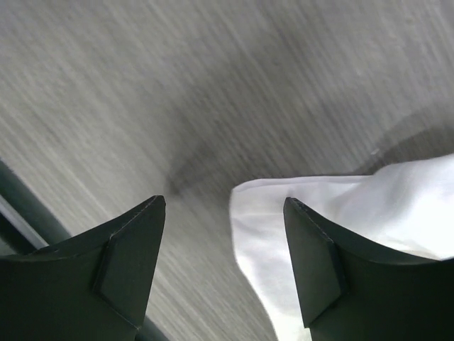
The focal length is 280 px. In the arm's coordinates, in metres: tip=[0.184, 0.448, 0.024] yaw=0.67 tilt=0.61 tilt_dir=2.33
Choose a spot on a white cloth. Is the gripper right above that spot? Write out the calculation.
White cloth: pixel (399, 207)
Spot straight below the gripper: (223, 199)
Gap right in the picture ≈ 0.080 m
Gap up in the picture ≈ 0.008 m (measured in the arm's xy plane; from this camera angle, the point appears below the landing spot)
Picture right, in the arm's axes = (cos(yaw), sin(yaw)) = (cos(0.67), sin(0.67)) = (0.784, 0.621)
Picture up, in the arm's axes = (-sin(yaw), cos(yaw)) = (-0.621, 0.784)
Move = gap right · picture right + gap up · picture up = 0.080 · (0.784, 0.621) + 0.008 · (-0.621, 0.784) = (0.058, 0.056) m
Goal = tip + move = (0.184, 0.448) + (0.058, 0.056) = (0.242, 0.504) m
Distance to move = √(0.058² + 0.056²) = 0.081 m
Lined up (within 0.02 m)? 0.081 ≥ 0.02, so no
